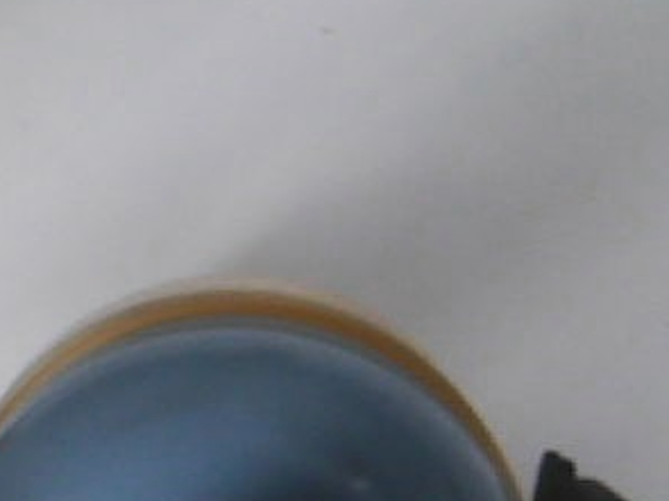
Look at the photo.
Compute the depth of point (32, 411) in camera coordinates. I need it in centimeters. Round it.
roughly 9 cm
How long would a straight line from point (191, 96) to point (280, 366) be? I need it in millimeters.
roughly 122 mm
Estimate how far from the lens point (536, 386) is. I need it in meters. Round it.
roughly 0.20 m
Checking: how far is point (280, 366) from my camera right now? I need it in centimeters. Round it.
roughly 9 cm
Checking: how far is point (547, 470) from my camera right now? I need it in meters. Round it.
roughly 0.11 m
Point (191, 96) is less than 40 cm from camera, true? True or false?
true
